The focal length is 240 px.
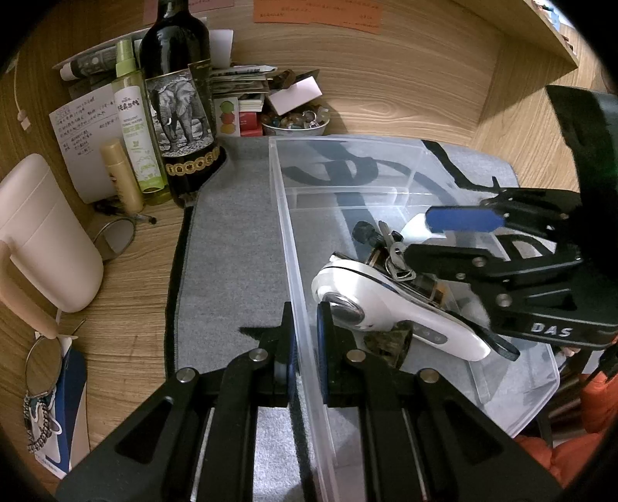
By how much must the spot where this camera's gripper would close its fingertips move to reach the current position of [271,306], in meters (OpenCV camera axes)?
(-0.028, 0.008, 0.045)

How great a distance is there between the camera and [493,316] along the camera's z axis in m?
0.08

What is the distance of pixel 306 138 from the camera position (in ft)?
0.64

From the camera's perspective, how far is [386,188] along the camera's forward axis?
25.4cm

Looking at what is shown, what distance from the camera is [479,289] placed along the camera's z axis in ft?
0.30

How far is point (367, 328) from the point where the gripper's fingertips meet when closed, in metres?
0.05

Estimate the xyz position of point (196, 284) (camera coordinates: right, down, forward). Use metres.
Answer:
(-0.095, 0.029, 0.182)

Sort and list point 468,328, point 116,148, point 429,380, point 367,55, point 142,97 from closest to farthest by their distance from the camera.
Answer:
point 429,380
point 468,328
point 142,97
point 116,148
point 367,55

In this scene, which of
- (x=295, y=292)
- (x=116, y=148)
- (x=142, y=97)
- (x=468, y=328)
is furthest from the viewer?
(x=116, y=148)

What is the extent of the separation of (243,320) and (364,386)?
0.12m

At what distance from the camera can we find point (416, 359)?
154mm

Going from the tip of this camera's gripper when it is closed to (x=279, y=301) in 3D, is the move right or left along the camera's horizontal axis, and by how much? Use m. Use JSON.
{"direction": "left", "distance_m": 0.023}

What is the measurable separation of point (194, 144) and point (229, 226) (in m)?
0.09

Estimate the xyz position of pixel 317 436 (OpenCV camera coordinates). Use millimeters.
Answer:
(3, 70, 69)

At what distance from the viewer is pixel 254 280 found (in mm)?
188

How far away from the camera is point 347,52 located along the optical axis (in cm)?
29.3

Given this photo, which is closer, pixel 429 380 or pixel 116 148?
pixel 429 380

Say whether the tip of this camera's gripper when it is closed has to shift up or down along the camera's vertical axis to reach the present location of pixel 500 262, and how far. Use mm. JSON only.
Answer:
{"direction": "up", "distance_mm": 29}

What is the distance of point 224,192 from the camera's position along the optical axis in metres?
0.24

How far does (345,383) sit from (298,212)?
0.631ft

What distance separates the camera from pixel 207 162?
21.9 centimetres

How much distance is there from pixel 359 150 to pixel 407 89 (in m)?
0.30

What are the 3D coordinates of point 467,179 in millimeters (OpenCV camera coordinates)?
(281, -125, 339)

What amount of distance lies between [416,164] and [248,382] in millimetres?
249

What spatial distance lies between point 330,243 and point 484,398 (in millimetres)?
203

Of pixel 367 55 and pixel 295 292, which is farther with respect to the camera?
pixel 367 55

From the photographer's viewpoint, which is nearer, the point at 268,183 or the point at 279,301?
the point at 279,301
